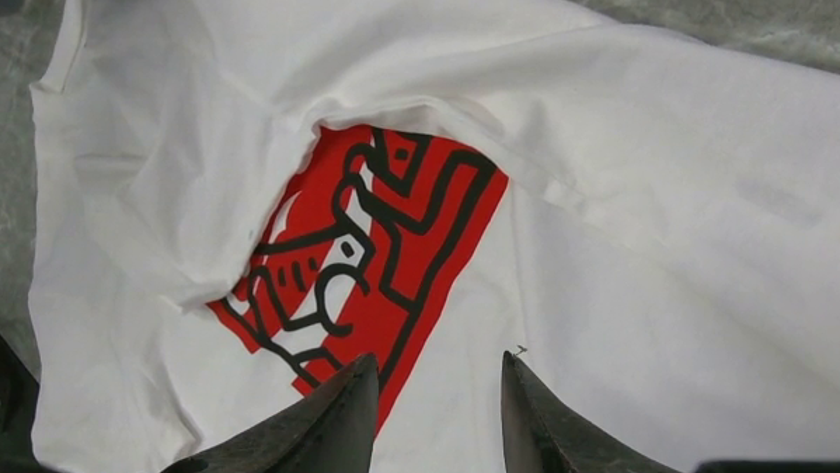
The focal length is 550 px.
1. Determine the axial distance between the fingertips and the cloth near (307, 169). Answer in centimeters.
18.5 centimeters
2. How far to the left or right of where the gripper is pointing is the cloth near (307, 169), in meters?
left: 0.084 meters
